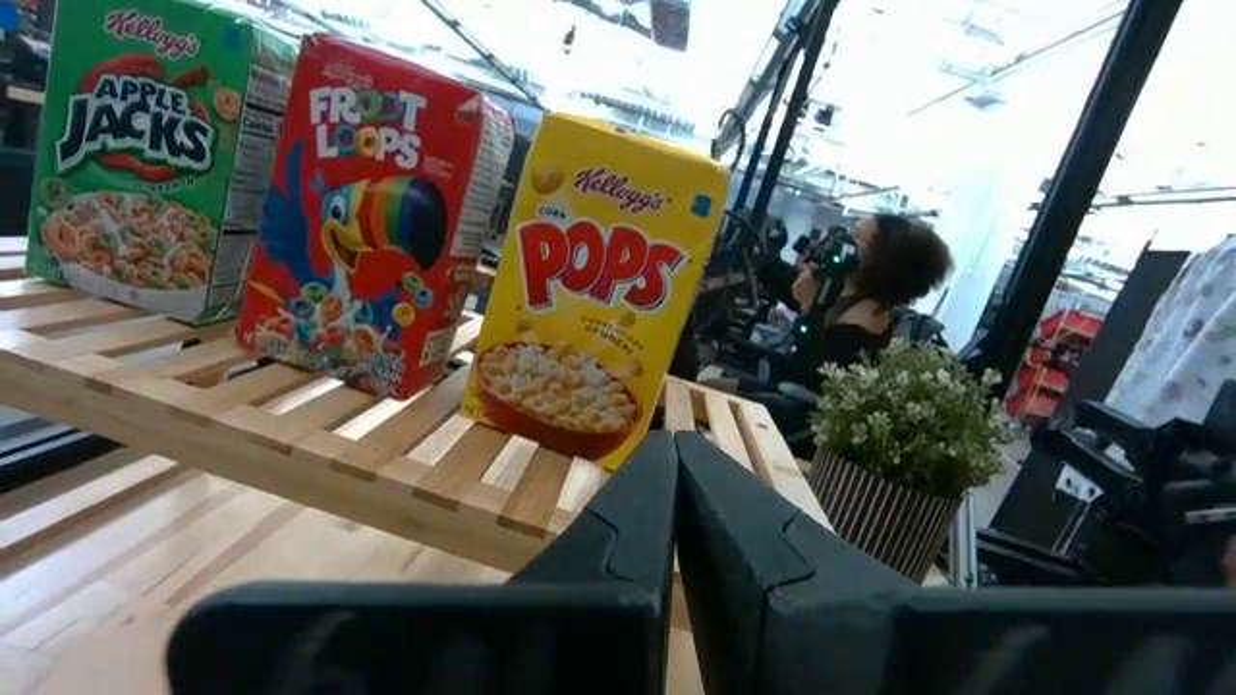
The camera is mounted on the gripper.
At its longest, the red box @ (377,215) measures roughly 0.118 metres.
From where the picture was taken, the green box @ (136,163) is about 0.229 metres away.
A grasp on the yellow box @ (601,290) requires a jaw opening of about 0.070 metres.
